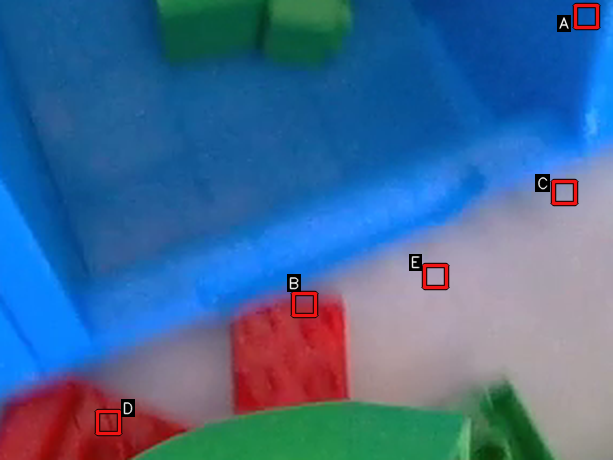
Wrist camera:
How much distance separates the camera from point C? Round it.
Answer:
27 cm
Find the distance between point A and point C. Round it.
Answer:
9 cm
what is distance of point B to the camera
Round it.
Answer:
23 cm
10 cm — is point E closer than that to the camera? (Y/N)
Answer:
N
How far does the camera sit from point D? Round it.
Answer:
22 cm
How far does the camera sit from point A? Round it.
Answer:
19 cm
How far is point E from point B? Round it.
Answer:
5 cm
